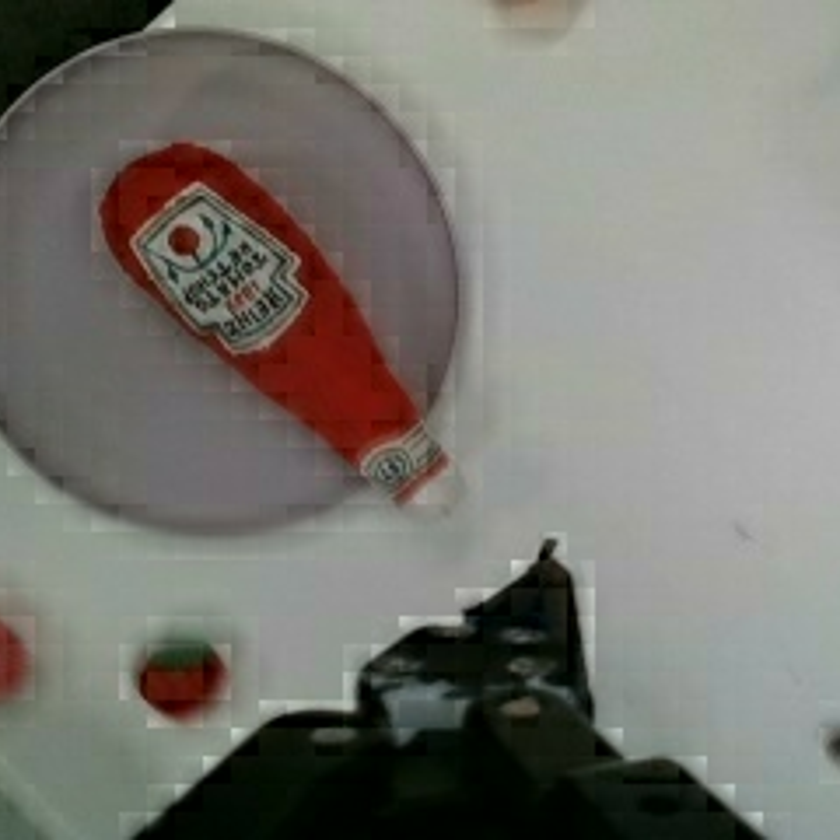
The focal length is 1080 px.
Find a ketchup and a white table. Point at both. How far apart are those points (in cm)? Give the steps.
Ketchup: pixel (281, 344), depth ~ 49.0 cm
White table: pixel (806, 316), depth ~ 53.3 cm
Offset in the image plane ~ 25.0 cm
Depth offset = 53.3 - 49.0 = 4.3 cm
Total distance = sqrt(offset in the image plane**2 + depth offset**2) = sqrt(25.0**2 + 4.3**2) = 25.4 cm
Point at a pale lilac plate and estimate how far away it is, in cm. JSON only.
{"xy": [71, 404], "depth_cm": 52.8}
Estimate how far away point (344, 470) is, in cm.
53.2
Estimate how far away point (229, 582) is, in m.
0.537
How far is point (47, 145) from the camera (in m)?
0.504
